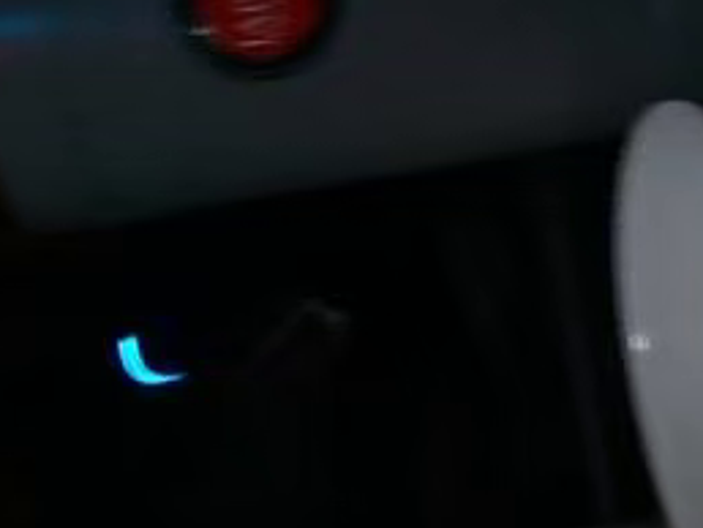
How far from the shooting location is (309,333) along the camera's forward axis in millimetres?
109

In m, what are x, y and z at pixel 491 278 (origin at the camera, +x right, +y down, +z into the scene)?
(0.063, 0.007, 0.499)

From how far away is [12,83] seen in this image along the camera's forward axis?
341mm

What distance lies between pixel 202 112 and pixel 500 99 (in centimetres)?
9.8

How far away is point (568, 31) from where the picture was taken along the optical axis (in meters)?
0.362

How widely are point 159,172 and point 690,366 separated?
0.183 meters

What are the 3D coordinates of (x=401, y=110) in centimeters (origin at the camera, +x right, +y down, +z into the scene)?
(1.7, -5.1, 37.0)

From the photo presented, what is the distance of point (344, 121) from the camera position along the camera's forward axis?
0.367 metres

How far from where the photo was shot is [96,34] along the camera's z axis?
33.9 cm

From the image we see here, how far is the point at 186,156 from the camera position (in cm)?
36.5

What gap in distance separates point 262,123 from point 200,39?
34mm

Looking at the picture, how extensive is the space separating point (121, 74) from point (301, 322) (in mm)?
248

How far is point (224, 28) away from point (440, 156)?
0.092m

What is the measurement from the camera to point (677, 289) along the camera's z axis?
13.93 inches

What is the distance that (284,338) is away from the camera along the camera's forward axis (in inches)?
4.33

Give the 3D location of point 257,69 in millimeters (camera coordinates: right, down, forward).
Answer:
(-29, -60, 349)

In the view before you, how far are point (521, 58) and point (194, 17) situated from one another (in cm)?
10.5

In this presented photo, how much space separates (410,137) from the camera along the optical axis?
0.380 m
